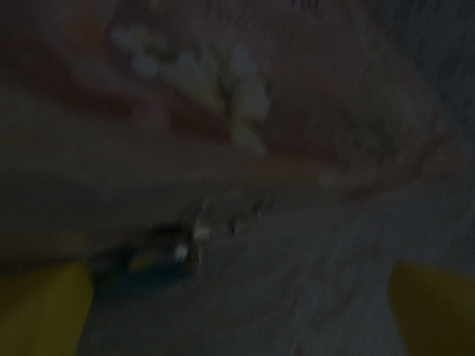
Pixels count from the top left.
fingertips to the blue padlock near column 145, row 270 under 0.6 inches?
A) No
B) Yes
A)
